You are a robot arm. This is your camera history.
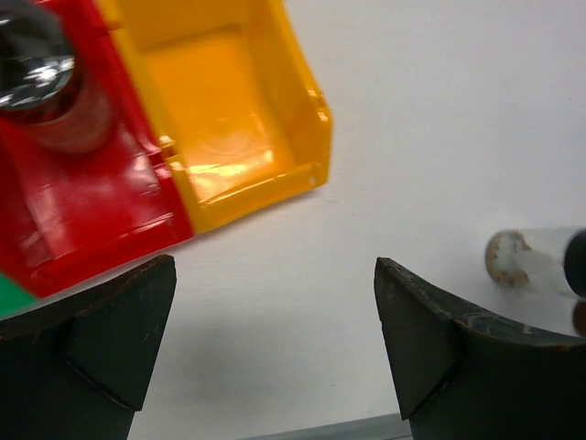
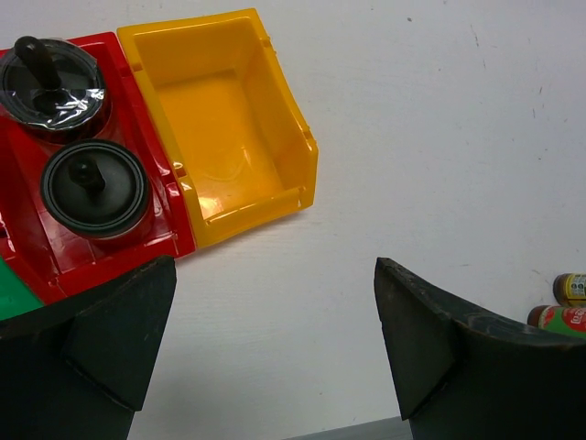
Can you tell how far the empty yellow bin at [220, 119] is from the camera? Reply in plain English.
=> 36.7 cm from the camera.
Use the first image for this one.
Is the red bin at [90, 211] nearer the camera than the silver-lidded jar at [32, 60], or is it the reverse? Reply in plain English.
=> the silver-lidded jar
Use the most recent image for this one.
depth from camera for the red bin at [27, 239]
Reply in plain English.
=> Close to 25.6 cm.
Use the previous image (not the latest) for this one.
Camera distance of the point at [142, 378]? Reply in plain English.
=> Around 11.8 cm.
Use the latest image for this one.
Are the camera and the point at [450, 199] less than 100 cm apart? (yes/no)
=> Yes.
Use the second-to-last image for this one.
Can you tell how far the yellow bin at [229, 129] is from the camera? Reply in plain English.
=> Depth: 32.0 cm.
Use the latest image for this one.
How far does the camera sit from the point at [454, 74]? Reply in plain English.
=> Depth: 47.9 cm.
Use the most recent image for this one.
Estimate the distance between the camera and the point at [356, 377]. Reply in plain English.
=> It's about 37.2 cm away.
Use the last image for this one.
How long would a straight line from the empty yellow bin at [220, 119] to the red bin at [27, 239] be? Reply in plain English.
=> Estimated: 20.0 cm.
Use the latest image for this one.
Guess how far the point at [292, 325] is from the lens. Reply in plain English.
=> 36.0 cm, roughly.
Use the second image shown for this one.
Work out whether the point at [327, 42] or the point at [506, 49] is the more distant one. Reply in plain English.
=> The point at [506, 49] lies farther out.
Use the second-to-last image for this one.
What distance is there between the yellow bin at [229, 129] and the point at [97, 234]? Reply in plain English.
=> I get 14.2 cm.
